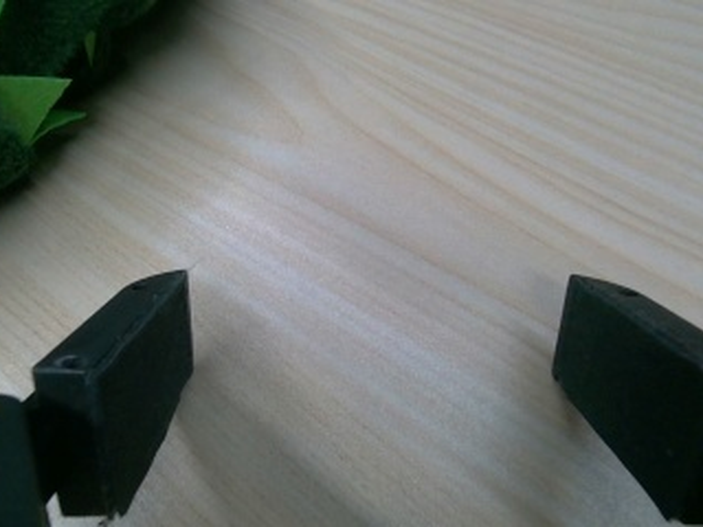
3 inches — is pixel 359,58 closer than that to the camera? (Y/N)
Answer: N
How far away does pixel 444,376 sit from the point where this was shot? Round it.
Answer: 4 inches
Which has the larger depth value, pixel 462,141 or pixel 506,433?
Answer: pixel 462,141
Which one is more distant from the lens: pixel 631,501 or pixel 183,176?
Answer: pixel 183,176
Find the depth of pixel 97,181. Round it.
Answer: 5 inches
